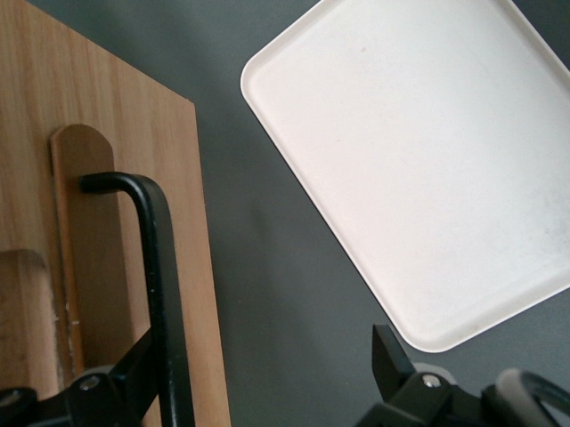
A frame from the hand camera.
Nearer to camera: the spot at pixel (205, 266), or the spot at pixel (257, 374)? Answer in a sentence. It's the spot at pixel (205, 266).
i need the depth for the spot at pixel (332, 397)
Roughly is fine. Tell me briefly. Approximately 40 centimetres.
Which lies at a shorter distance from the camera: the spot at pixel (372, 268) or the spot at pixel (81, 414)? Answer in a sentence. Pretty sure it's the spot at pixel (81, 414).
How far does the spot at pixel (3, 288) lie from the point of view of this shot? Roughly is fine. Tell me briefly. Estimated at 12 centimetres.
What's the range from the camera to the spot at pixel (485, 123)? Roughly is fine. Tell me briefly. Maybe 35 centimetres.
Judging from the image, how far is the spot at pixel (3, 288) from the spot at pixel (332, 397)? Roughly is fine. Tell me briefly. About 36 centimetres apart.
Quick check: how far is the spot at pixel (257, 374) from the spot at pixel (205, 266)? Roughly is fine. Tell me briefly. ~23 centimetres
